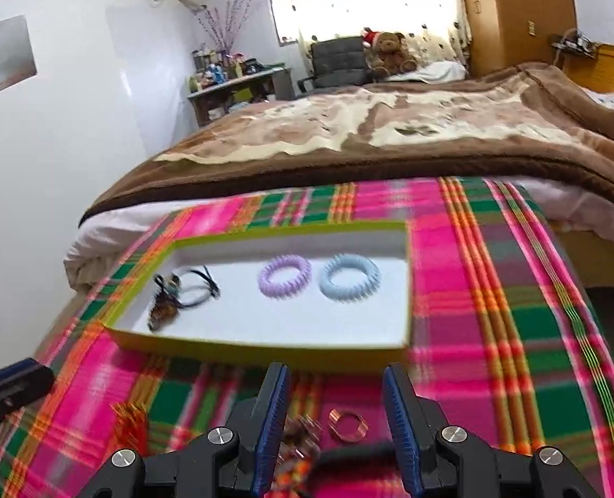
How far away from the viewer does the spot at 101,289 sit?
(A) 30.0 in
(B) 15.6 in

(B) 15.6 in

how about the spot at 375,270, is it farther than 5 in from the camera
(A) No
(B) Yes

(B) Yes

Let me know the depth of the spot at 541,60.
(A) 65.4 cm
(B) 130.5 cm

(B) 130.5 cm

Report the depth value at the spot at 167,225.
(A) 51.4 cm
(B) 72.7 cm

(A) 51.4 cm

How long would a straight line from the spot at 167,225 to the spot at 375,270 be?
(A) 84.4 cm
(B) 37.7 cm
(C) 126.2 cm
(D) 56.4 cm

(B) 37.7 cm

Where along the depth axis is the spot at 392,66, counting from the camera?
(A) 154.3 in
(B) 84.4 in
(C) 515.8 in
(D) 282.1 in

(B) 84.4 in

